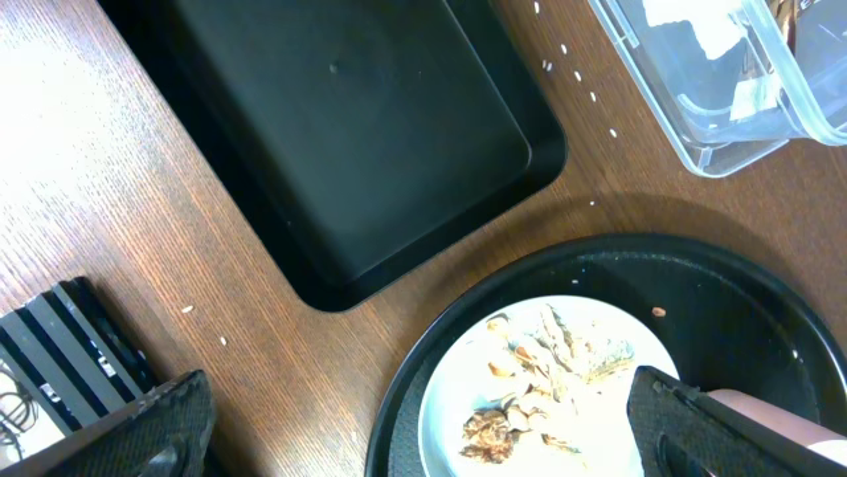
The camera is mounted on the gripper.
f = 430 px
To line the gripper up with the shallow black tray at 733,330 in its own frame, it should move 23 centimeters right and 13 centimeters down.
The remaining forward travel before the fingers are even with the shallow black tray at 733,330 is 18 centimeters.
